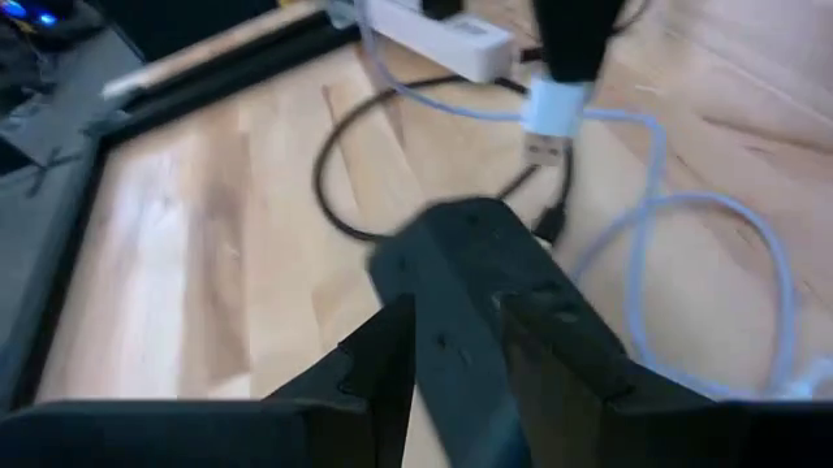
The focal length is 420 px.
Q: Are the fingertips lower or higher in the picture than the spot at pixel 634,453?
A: In the picture, the fingertips appear higher than the spot at pixel 634,453.
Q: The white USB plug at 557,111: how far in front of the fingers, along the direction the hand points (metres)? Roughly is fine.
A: In the pointing direction, the distance still to close between the jaws and the white USB plug at 557,111 is 0.02 metres.
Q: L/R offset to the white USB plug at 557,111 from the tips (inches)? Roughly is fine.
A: For the fingers to line up with the white USB plug at 557,111, the hand should shift 1 inch to the right.
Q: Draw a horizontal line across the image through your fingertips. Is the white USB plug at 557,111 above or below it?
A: In the image, the white USB plug at 557,111 is above the fingertips.
